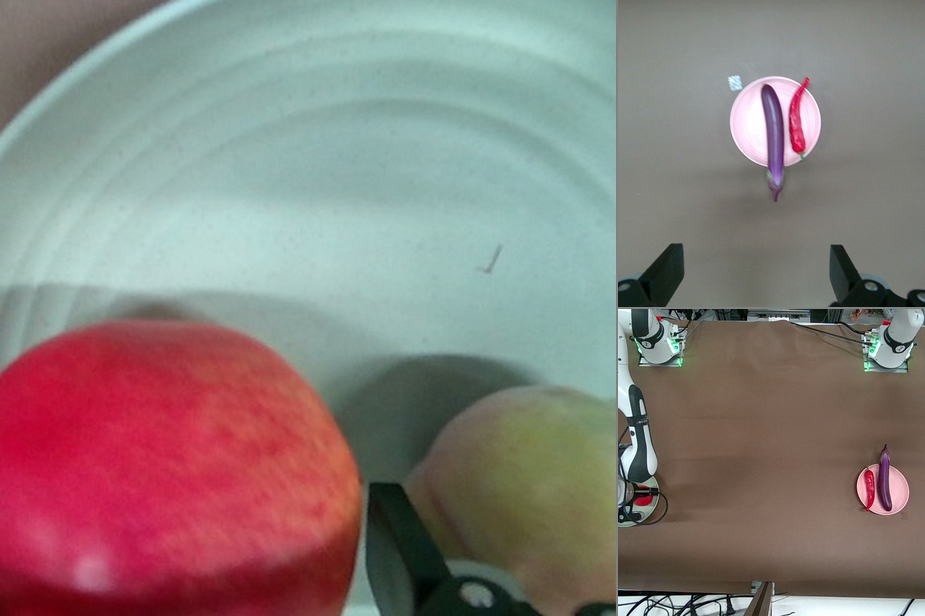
the mint green plate at (357, 166) L/R of the gripper - right
gripper centering move for the red fruit at (156, 493) - 0 millimeters to the left / 27 millimeters up
